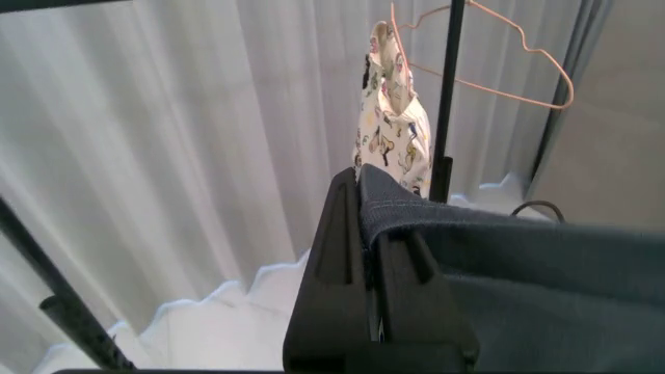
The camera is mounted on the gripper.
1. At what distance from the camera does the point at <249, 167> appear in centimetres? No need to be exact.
117 centimeters
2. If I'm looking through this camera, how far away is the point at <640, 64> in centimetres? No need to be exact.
117 centimeters
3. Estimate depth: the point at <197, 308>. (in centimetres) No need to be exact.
133 centimeters
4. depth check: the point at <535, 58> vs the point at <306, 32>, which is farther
The point at <535, 58>
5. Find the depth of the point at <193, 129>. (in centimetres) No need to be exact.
102 centimeters
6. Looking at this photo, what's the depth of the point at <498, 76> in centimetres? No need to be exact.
147 centimeters
